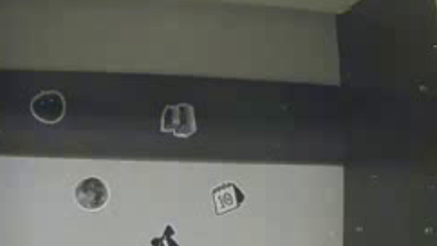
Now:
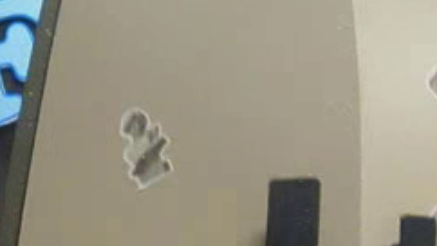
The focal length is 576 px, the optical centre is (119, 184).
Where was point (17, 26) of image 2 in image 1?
out of view
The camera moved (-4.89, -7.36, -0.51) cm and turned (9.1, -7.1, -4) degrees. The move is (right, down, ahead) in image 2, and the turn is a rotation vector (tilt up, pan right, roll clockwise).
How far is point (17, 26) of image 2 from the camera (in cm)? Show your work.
In image 1: out of view, so can't triangulate
Estimated depth ~ 108.0 cm
